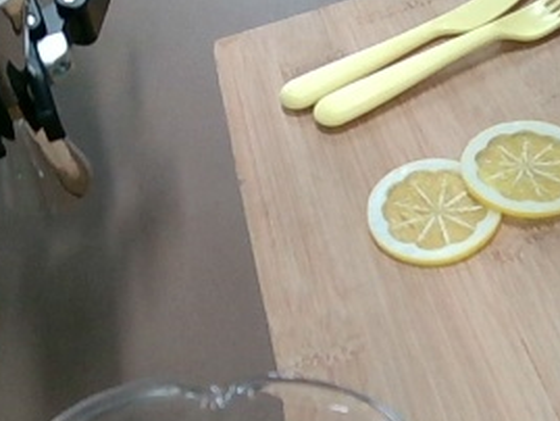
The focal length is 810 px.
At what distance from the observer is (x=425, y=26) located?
42.7cm

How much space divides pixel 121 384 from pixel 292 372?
3.33 inches

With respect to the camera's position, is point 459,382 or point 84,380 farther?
point 84,380

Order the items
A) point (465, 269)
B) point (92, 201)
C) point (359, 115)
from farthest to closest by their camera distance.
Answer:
point (92, 201), point (359, 115), point (465, 269)

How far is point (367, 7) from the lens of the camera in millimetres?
465

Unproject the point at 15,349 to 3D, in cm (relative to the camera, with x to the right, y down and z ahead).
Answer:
(-12.4, 6.5, 38.1)

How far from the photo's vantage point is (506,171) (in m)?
0.345

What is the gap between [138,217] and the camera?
0.420 meters

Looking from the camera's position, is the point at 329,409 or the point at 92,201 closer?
the point at 329,409

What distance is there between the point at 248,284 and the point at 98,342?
7.3 cm

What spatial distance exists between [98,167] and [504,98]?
0.224 metres

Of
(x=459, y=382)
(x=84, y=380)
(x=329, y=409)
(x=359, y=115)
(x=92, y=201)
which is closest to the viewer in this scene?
(x=329, y=409)

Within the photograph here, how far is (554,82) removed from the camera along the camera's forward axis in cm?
38.4

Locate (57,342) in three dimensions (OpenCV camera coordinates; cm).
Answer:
(-10.3, 6.1, 37.7)

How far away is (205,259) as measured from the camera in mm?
389

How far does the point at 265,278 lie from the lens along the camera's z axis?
0.347 meters

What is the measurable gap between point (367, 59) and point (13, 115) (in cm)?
19.2

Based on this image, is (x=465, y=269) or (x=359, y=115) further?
(x=359, y=115)

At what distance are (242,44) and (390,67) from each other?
0.335 ft

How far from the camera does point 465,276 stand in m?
0.321

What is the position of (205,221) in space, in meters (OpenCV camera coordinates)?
(-0.037, 0.006, 0.406)

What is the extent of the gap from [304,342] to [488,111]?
0.148 metres

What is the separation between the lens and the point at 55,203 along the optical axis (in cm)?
44.6
